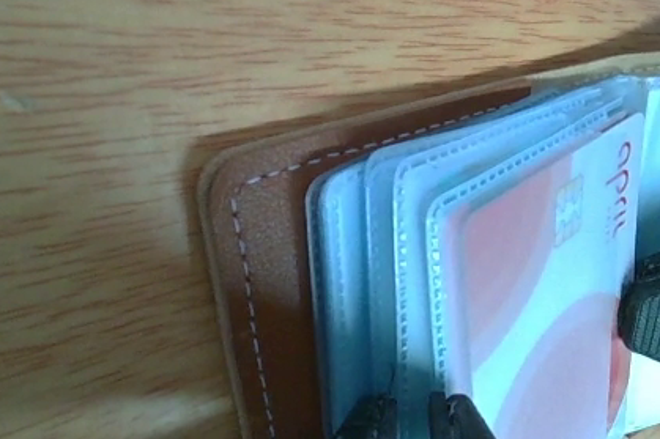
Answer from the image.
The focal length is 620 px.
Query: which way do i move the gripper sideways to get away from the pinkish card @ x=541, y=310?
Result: Left
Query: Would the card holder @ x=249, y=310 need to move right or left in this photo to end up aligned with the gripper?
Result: Right
